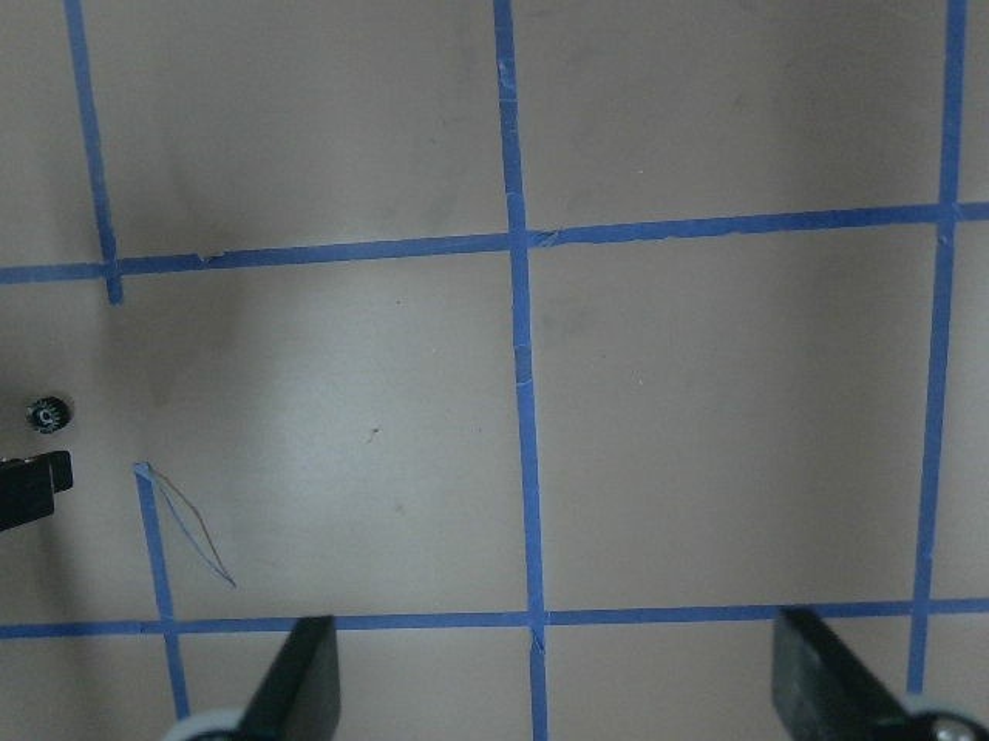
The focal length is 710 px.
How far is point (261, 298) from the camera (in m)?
0.429
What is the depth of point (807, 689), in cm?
12.9
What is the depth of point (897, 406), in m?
0.421
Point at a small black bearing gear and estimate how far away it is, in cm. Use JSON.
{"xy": [50, 412], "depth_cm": 44.5}
